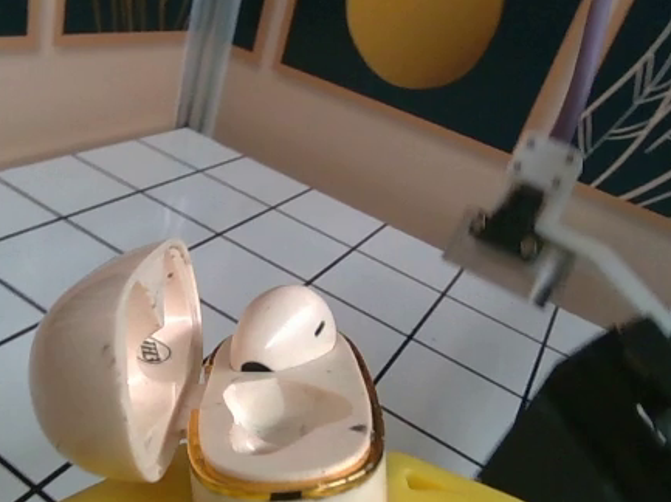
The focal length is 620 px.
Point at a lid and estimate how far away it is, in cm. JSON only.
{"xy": [116, 346], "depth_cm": 6.1}
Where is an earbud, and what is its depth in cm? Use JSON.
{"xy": [285, 329], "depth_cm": 8.6}
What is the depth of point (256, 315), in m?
0.088
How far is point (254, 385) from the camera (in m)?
0.077
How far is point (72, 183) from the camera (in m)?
0.594
